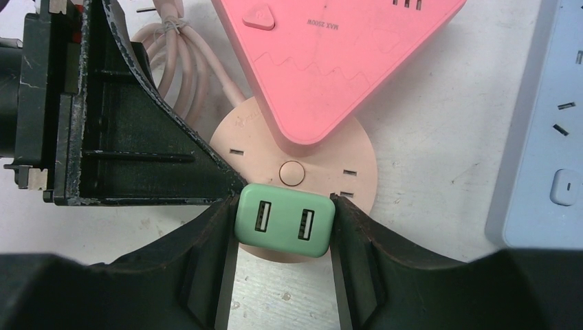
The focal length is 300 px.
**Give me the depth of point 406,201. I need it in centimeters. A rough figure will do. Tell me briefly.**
Close to 19 cm.

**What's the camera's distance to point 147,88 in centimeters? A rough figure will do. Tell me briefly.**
Estimated at 14 cm.

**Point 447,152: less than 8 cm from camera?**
no

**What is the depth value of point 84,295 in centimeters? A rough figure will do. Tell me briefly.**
4 cm or so.

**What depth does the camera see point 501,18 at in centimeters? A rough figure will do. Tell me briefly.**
That's 20 cm.

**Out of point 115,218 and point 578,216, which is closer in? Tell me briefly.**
It's point 578,216.

